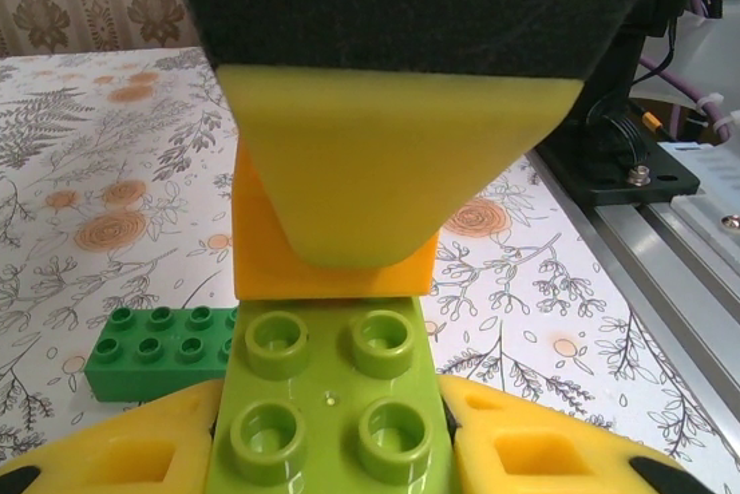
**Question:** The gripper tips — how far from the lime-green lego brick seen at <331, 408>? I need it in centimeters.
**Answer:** approx 2.4 cm

